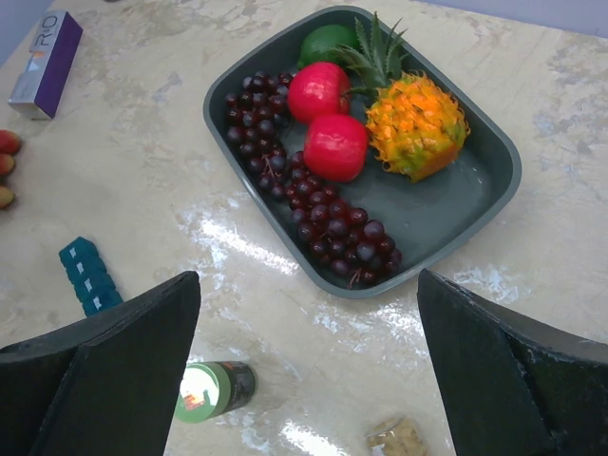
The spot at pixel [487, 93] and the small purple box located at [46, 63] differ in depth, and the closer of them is the spot at pixel [487, 93].
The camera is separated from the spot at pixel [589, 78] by 46 centimetres.
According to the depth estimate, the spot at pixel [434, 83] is 43 centimetres from the camera.
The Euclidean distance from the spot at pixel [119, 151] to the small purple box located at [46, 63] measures 20 centimetres.
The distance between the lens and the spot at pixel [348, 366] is 40 centimetres.
